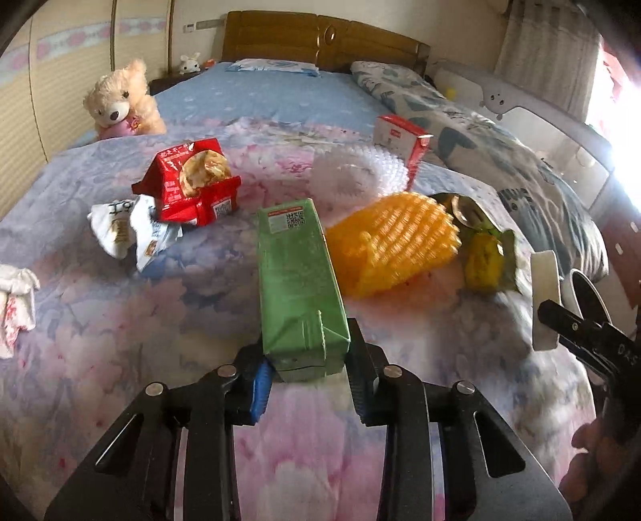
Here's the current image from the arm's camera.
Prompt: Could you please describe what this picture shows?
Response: A black gripper is at a green box above a bed with a floral cover, where wrappers, foam netting and other packaging are scattered and a teddy bear sits near the back.

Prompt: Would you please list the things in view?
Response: Bed, teddy bear, green box, red packet, red-and-white box, wrappers, foam netting, gripper, curtain

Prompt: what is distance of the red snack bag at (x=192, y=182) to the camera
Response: Around 17.1 centimetres

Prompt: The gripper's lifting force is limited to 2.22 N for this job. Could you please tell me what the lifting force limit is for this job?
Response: The lifting force limit is 2.22 N.

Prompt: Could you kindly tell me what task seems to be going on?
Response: Picking up packaging from a bed

